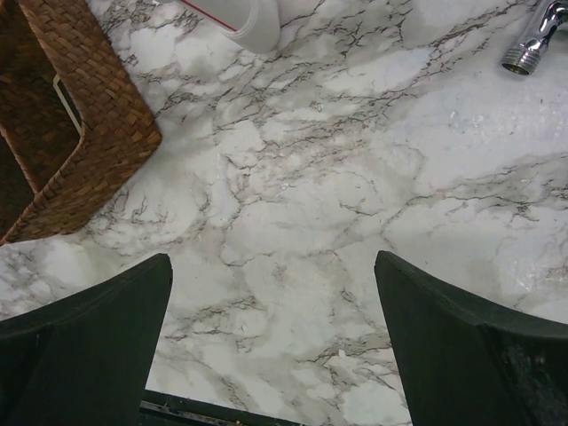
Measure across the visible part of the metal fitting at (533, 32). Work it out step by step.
Physical size ~ 1.5 cm
Opposite edges: (525, 27), (548, 42)
Size in pixels = sqrt((548 - 525)**2 + (42 - 27)**2) = 27 px
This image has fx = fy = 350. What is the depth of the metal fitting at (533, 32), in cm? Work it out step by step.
Distance from the camera = focal length * physical size / size in pixels = 350 * 1.5 / 27 = 19.4 cm
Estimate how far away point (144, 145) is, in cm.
32.5
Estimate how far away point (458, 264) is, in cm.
24.4
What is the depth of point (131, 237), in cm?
37.2
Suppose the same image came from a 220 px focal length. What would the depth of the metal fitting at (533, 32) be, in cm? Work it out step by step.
Distance from the camera = focal length * physical size / size in pixels = 220 * 1.5 / 27 = 12.2 cm
